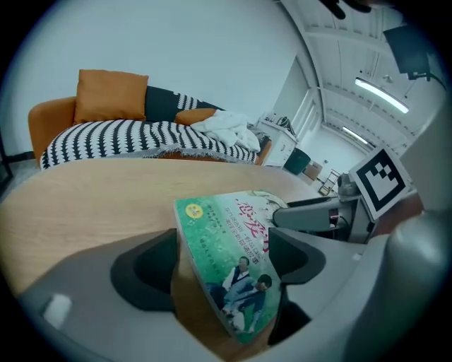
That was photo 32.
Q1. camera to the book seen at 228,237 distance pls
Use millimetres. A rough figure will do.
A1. 104

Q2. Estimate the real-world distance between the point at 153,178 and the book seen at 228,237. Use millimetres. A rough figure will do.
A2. 135

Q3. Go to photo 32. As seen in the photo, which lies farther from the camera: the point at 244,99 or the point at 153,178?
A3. point at 244,99

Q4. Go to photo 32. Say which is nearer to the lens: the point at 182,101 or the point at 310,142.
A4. point at 182,101

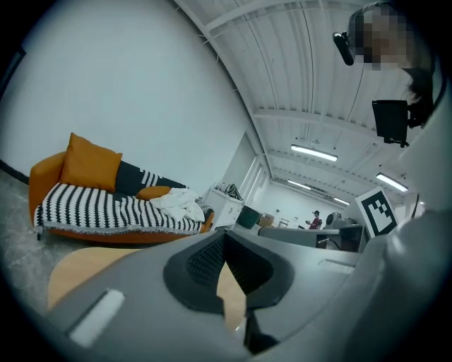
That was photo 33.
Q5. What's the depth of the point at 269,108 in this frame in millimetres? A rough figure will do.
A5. 1984

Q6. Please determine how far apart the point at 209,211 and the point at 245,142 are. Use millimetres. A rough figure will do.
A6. 2290

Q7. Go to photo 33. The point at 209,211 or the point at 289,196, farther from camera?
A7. point at 289,196

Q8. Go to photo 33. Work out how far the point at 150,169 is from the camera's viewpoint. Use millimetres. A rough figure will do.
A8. 1139

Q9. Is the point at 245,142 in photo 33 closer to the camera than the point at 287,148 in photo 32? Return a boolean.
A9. False

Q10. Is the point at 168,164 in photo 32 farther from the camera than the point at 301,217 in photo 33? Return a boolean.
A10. False

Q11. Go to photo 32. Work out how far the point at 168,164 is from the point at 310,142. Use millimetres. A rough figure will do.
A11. 5520

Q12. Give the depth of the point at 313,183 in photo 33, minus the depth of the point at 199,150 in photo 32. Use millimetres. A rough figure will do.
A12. 3274

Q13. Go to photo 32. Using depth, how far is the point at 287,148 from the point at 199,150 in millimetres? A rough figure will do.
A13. 1760

